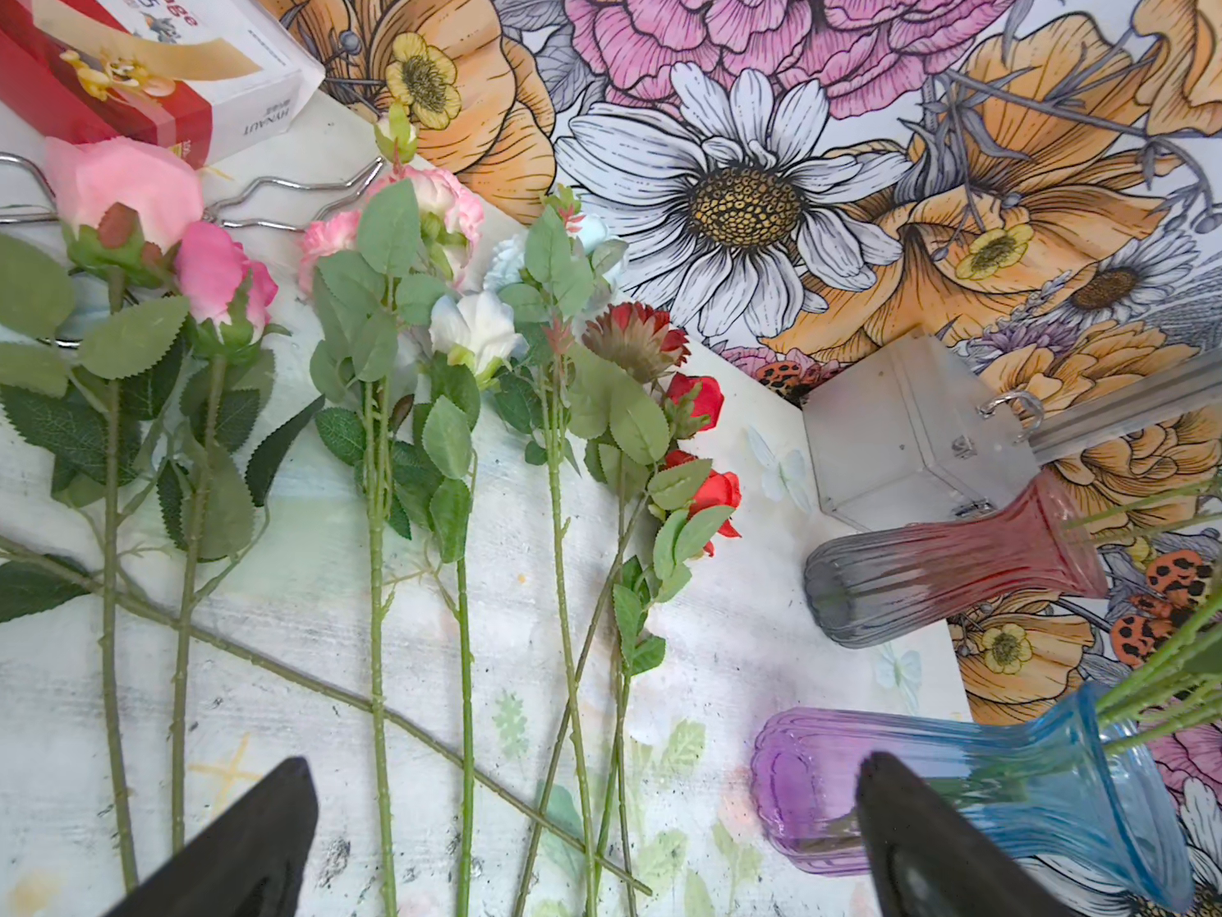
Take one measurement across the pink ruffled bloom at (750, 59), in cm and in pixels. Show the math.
Physical size ≈ 27.4 cm
Endpoints: (585, 59), (957, 59)
Size in pixels = 957 − 585 = 372 px
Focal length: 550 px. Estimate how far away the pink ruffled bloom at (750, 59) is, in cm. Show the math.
Distance from the camera = focal length × physical size / size in pixels = 550 × 27.4 / 372 = 40.5 cm
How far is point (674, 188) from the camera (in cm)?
49.5
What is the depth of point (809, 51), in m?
0.405
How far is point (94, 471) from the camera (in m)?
0.247
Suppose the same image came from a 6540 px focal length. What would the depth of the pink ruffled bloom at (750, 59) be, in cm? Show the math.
Distance from the camera = focal length × physical size / size in pixels = 6540 × 27.4 / 372 = 481.7 cm
